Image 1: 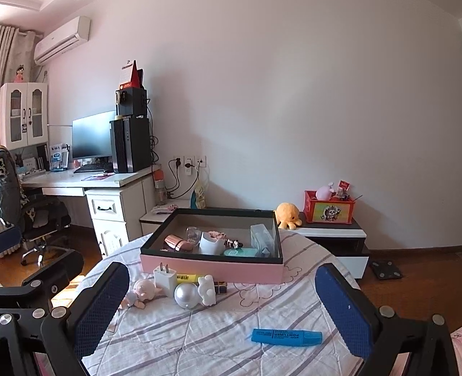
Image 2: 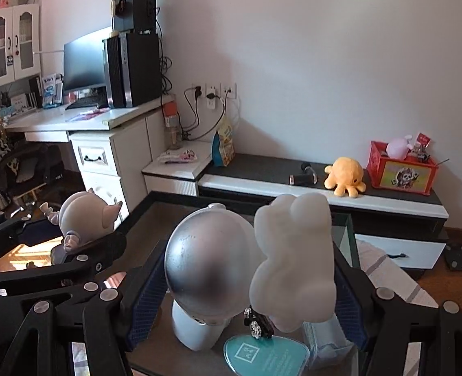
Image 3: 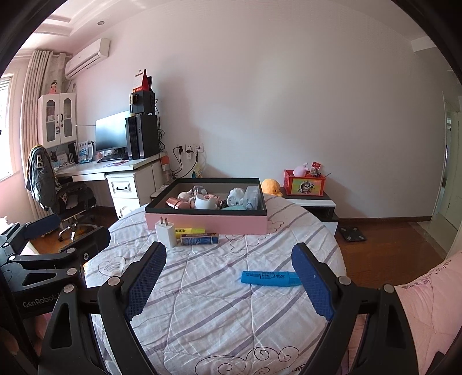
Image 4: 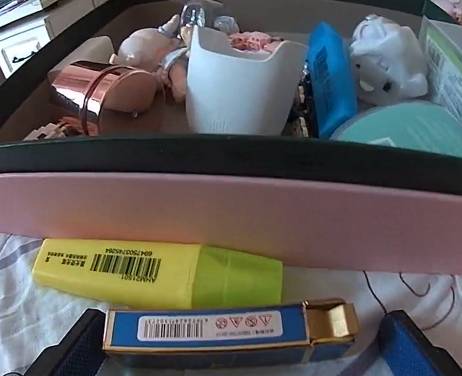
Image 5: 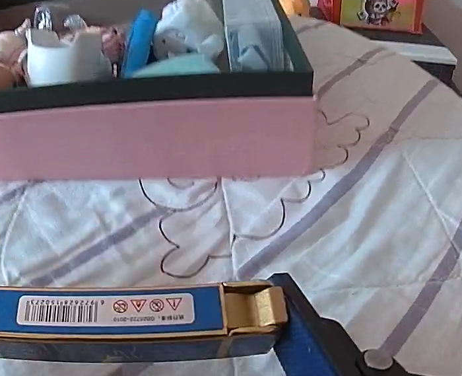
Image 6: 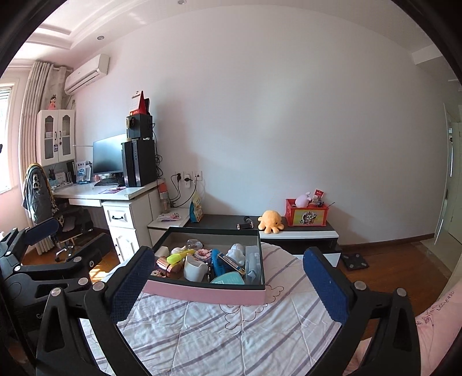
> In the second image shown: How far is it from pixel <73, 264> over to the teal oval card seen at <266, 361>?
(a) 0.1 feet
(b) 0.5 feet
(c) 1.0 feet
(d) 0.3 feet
b
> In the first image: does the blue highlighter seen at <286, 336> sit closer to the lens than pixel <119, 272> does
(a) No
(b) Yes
a
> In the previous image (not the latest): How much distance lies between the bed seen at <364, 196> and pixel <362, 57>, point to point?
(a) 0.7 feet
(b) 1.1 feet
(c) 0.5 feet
c
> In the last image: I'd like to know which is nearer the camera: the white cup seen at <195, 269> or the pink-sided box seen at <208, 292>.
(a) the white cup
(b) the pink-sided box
b
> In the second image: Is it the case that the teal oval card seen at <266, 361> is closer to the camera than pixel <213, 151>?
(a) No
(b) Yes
b
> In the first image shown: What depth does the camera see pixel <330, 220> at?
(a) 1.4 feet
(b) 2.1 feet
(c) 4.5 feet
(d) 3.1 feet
c
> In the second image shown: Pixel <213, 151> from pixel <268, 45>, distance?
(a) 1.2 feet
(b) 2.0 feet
b
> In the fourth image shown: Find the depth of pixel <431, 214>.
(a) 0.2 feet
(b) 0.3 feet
b
